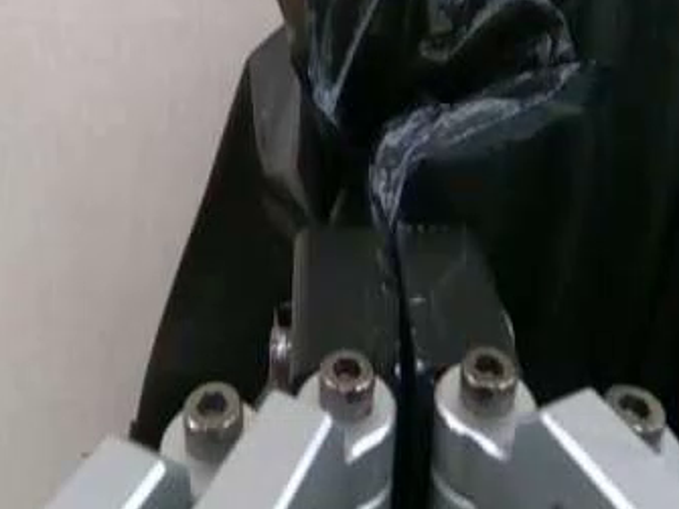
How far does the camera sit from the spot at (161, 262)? 0.312 m
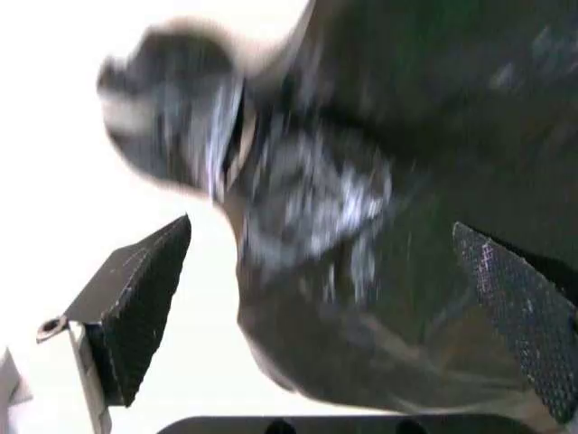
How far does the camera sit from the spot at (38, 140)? 0.149 m
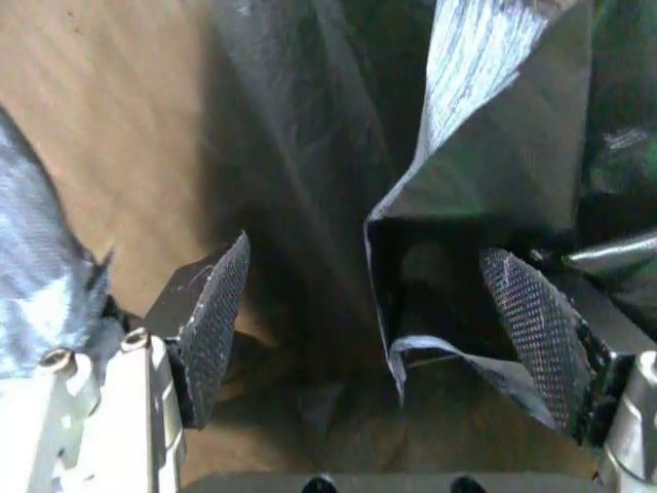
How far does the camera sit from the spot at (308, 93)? 0.147 m
